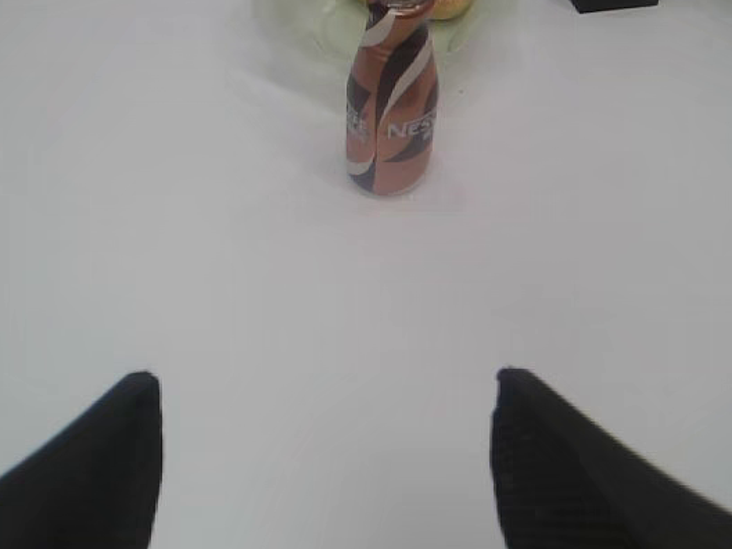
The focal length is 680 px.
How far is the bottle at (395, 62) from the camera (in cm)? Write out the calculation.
Physical size ≈ 4.9 cm
Opposite edges: (353, 61), (436, 64)
Apparent size = √((436 - 353)² + (64 - 61)²) = 83 px
Depth = focal length · physical size / apparent size = 680 · 4.9 / 83 = 40.1 cm
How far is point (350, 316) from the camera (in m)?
0.404
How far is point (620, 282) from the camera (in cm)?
41.8
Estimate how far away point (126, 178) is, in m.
0.480
